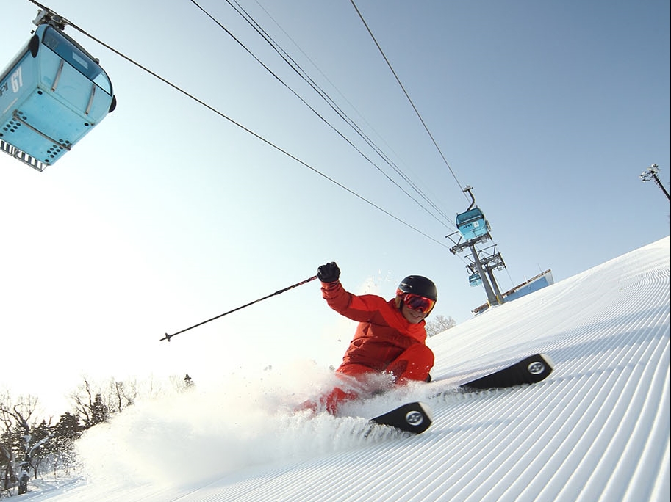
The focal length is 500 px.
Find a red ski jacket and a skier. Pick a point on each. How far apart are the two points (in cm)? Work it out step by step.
Red ski jacket: at (374, 328), depth ~ 324.4 cm
Skier: at (381, 334), depth ~ 320.7 cm
Gap across the image ~ 5.2 cm
Depth gap = 324.4 - 320.7 = 3.7 cm
Straight-line distance = sqrt(gap across the image**2 + depth gap**2) = sqrt(5.2**2 + 3.7**2) = 6.4 cm
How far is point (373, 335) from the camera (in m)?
3.23
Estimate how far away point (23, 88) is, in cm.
283.7
